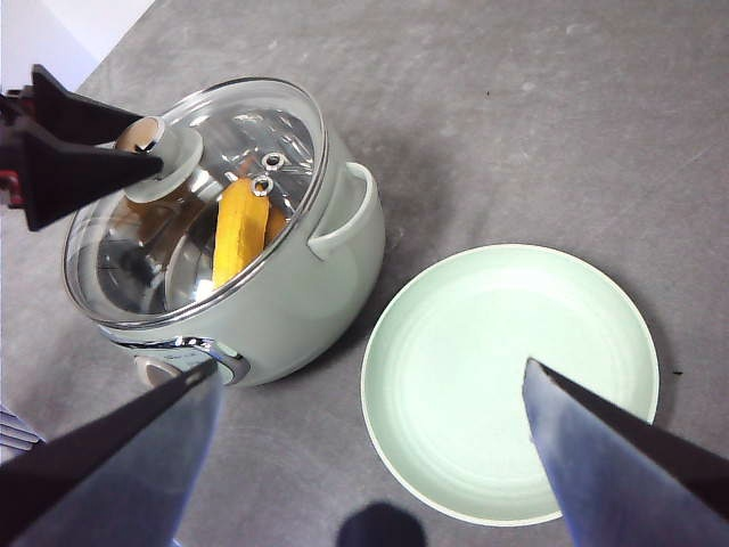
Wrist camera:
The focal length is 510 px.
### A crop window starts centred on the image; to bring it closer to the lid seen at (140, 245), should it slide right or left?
left

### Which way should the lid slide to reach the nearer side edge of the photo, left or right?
left

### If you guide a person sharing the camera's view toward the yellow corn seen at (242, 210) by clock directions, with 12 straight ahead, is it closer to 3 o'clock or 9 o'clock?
9 o'clock

